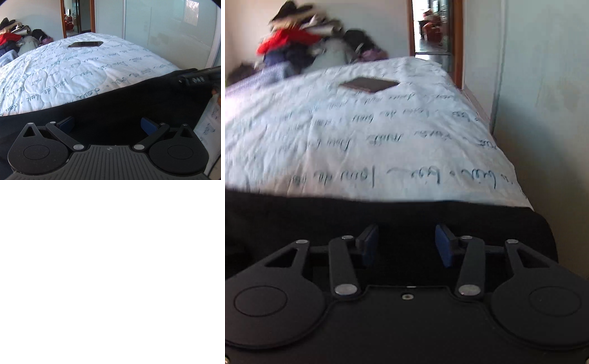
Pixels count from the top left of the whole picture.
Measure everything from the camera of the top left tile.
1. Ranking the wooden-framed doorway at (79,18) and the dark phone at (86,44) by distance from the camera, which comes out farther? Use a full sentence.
Depth comparison of the wooden-framed doorway at (79,18) and the dark phone at (86,44): the farther is the wooden-framed doorway.
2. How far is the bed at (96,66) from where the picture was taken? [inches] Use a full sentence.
From the lens, the bed at (96,66) is about 10.3 in away.
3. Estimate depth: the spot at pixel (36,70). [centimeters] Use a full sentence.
From the viewpoint of this photo, the spot at pixel (36,70) is 27.7 cm away.
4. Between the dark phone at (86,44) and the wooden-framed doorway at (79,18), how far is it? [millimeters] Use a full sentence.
From the wooden-framed doorway at (79,18) to the dark phone at (86,44) it is 4141 mm.
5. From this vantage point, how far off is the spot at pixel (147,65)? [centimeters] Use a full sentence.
The z-distance from the camera to the spot at pixel (147,65) is 26.4 cm.
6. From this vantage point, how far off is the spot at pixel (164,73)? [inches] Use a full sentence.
The depth of the spot at pixel (164,73) is 9.3 in.
